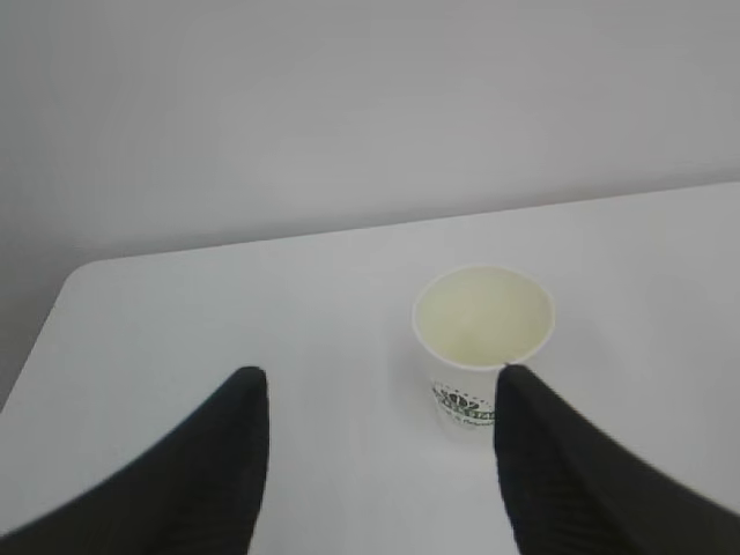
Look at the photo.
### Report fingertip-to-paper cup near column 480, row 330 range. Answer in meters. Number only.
0.323

